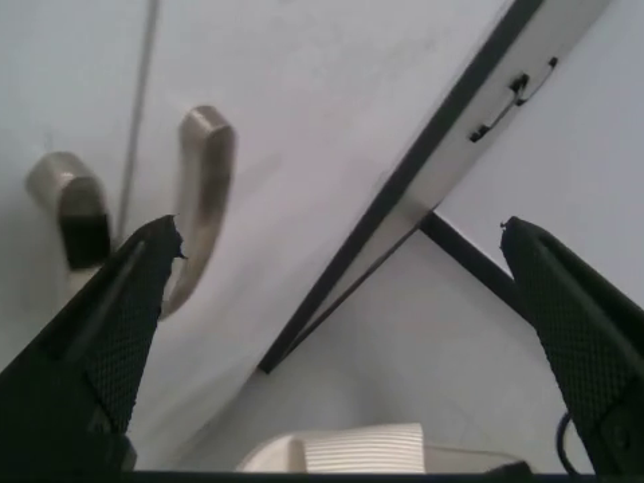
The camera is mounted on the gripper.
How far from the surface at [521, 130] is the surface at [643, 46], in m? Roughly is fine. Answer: They're about 0.22 m apart.
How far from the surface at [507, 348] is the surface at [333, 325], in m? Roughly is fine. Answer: They're about 0.46 m apart.
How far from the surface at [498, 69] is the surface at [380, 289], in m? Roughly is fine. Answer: They're about 0.65 m apart.
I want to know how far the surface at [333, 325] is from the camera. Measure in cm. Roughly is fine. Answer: I'd say 89 cm.
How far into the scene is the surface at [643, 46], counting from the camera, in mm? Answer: About 725 mm from the camera.
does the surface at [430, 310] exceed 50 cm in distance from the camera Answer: Yep.
